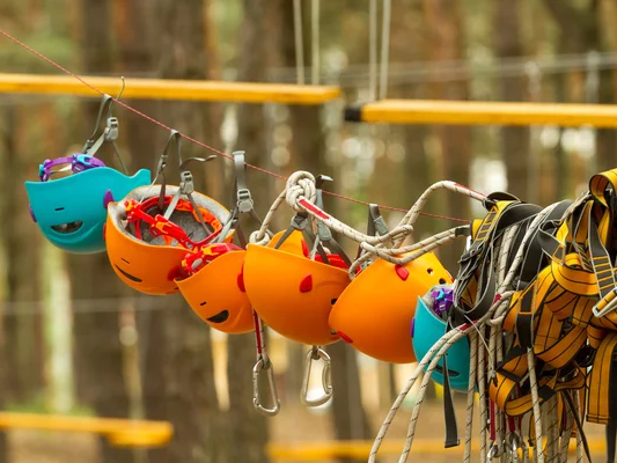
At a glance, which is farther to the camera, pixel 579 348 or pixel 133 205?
pixel 133 205

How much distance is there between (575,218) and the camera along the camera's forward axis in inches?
189

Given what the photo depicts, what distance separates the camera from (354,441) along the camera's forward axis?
674 inches

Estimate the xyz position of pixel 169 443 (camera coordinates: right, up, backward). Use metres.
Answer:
(-0.83, -1.26, -13.92)

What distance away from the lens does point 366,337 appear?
5.67 metres

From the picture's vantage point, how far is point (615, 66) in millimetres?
17224

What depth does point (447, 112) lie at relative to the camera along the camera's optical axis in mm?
8298

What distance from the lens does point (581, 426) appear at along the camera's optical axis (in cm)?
528

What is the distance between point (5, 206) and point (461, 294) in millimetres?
22719

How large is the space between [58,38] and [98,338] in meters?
4.71

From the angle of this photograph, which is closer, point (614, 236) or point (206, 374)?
point (614, 236)

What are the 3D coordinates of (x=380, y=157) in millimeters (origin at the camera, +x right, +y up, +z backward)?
(1350, 1383, -44097)

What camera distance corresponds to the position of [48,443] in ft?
85.8

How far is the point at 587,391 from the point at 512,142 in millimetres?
14212

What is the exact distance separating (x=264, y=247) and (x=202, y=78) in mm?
6983

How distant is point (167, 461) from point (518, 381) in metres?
9.96

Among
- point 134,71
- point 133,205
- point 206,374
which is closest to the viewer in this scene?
point 133,205

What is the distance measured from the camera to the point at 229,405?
13890 mm

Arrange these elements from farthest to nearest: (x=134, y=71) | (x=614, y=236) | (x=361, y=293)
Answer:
(x=134, y=71), (x=361, y=293), (x=614, y=236)

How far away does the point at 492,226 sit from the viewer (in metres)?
5.28

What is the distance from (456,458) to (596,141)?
9.64 ft

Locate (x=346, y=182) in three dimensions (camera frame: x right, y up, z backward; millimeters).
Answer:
(624, 804, -38283)

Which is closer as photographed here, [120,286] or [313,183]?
[313,183]
